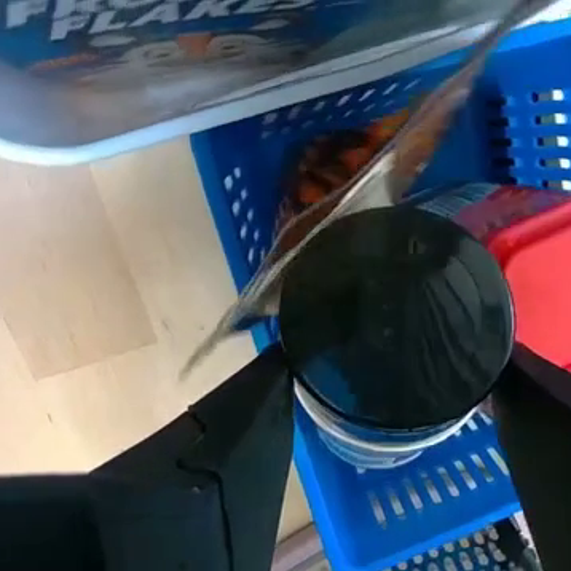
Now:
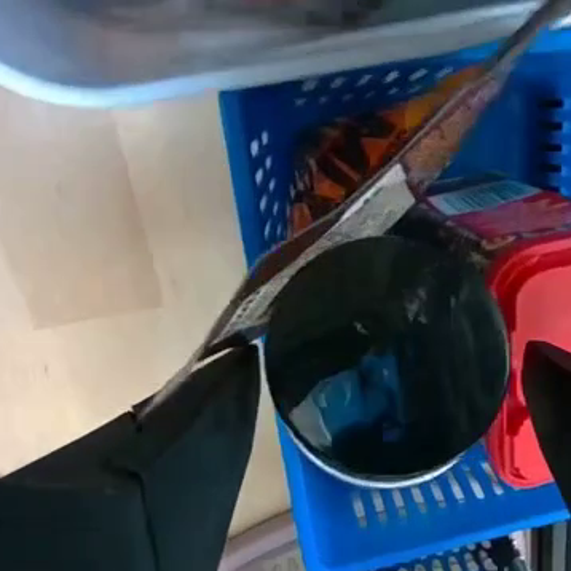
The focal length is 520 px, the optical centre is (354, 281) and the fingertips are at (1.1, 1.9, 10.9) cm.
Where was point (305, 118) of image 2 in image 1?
[272, 149]
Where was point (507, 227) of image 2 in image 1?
[482, 218]
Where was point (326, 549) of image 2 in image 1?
[348, 551]
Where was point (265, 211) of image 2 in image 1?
[246, 238]
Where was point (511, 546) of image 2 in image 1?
[518, 534]
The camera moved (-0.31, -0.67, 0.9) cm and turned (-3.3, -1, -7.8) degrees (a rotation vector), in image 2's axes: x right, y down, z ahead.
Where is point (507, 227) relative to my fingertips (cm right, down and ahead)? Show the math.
Match in image 1: (482, 218)
Lens distortion: small
With the camera's turn undone = (482, 218) rotated by (3.3, 1, 7.8) degrees = (502, 206)
Shift in y = 206 - 227 = -21 px
Pixels from centre = 206 - 281 = -75 px
Depth = (focal length * move down - pixels from centre * move ahead) / shift = (520 * (-0.67) - (-75) * 0.9) / (-21) = (-348.4 - (-67.5)) / (-21) = -280.9 / (-21) = 13.4 cm
Right of the camera = (x - centre x) * depth / focal length = (507 - 354) * 13.4 / 520 = 3.9 cm
Down from the camera = (y - centre y) * depth / focal length = (227 - 281) * 13.4 / 520 = -1.4 cm
Offset = (right, down, depth) - fingertips = (3.9, -1.4, 13.4) - (1.1, 1.9, 10.9) = (2.8, -3.3, 2.5) cm
Would closing now pinch that exact spot? no
